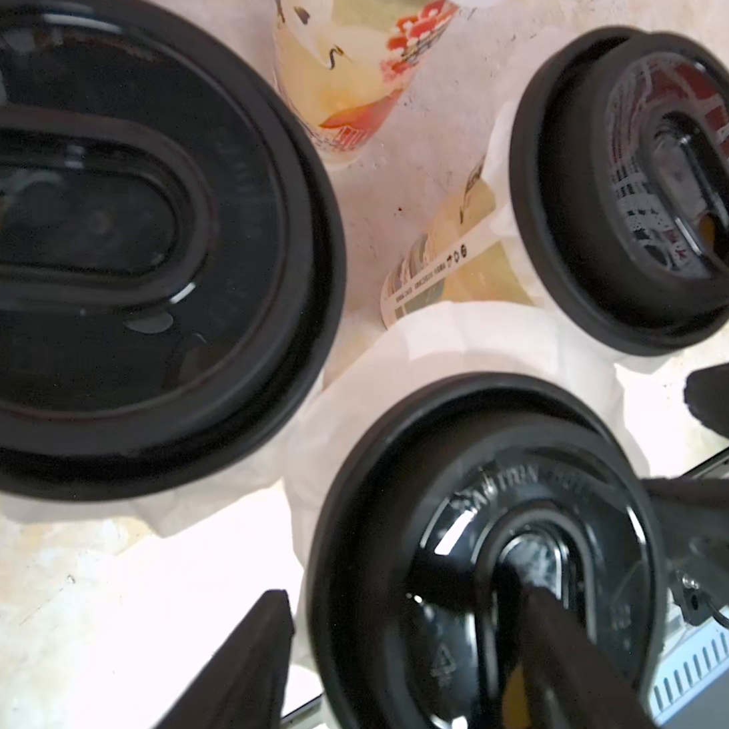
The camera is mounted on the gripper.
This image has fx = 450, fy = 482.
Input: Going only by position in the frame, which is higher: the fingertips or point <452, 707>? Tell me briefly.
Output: In the frame, the fingertips appear higher than point <452, 707>.
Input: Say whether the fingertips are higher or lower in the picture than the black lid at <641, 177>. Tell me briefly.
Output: The fingertips are lower in the picture.
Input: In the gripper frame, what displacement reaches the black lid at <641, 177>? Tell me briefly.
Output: Go 62mm right, 74mm up and 61mm forward.
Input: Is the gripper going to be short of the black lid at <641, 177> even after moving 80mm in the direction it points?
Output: No
